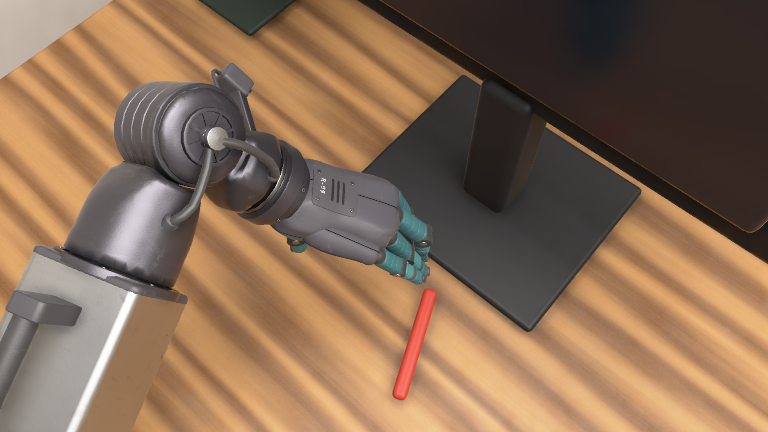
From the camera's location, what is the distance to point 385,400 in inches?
28.52

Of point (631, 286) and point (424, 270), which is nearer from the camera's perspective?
point (424, 270)

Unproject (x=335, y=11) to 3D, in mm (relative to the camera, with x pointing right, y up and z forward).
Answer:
(-70, 296, 986)

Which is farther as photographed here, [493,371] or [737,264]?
[737,264]

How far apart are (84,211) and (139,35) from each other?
62.4 centimetres

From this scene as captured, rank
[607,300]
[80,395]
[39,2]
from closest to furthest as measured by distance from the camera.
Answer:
[80,395] < [607,300] < [39,2]

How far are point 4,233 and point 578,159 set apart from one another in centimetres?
70.8

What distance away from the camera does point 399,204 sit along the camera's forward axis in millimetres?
581

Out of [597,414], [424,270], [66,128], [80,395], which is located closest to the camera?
[80,395]

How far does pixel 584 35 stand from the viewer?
1.662 feet

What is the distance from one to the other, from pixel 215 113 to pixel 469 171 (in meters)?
0.404

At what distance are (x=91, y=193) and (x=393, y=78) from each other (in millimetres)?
563

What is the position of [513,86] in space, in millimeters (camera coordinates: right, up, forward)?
(120, 120, 632)

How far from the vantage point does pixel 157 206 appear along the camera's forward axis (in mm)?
418

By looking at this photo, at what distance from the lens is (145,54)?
95.2cm

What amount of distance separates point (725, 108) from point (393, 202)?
0.828 ft

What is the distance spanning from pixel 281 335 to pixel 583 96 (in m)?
0.415

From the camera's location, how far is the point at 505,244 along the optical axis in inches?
31.33

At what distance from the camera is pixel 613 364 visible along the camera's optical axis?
2.428ft

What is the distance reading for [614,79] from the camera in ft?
1.696

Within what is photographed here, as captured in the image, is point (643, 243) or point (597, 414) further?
point (643, 243)

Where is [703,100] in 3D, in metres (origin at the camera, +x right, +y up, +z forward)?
(0.222, 0.080, 0.473)

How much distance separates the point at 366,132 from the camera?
0.886m
